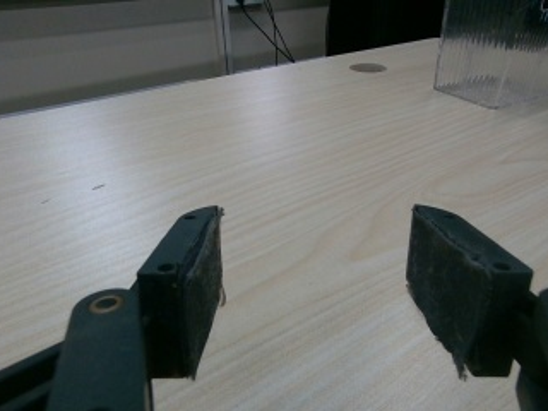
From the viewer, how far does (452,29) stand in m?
0.358

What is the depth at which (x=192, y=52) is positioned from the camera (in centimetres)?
153.7

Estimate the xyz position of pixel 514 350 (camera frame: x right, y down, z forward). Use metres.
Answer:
(0.046, 0.028, 0.070)

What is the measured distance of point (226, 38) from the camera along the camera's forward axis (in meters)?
1.573

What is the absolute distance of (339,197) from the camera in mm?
234

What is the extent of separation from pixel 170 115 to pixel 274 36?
1465mm

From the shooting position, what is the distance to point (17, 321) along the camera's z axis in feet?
0.530

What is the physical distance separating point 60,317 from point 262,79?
35.8 cm

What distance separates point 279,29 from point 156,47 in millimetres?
554

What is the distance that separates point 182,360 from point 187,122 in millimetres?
293

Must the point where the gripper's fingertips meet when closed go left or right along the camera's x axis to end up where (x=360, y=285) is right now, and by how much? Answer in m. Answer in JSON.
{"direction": "right", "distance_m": 0.027}

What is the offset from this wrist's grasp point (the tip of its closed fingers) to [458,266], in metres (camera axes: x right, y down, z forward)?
(0.025, 0.005, -0.037)

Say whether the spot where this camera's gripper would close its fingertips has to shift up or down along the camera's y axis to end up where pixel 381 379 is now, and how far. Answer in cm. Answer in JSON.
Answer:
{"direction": "down", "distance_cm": 5.6}

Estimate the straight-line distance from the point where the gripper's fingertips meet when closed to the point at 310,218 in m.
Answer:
0.104

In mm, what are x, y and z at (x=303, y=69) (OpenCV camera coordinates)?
(40, -178, 485)

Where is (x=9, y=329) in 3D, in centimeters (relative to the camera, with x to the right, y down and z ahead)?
(-11.1, 5.2, 15.8)

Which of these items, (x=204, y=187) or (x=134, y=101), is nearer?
(x=204, y=187)

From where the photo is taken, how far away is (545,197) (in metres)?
0.227

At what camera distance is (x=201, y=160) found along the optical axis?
27.9 cm

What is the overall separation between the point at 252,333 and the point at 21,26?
1471mm

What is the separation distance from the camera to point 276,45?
1.667 metres

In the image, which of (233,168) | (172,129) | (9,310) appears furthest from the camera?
(172,129)

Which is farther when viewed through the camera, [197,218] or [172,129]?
[172,129]

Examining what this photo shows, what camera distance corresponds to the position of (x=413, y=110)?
0.356 meters

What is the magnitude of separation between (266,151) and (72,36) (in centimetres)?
133.7

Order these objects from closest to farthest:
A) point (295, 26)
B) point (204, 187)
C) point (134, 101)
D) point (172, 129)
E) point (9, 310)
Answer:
1. point (9, 310)
2. point (204, 187)
3. point (172, 129)
4. point (134, 101)
5. point (295, 26)
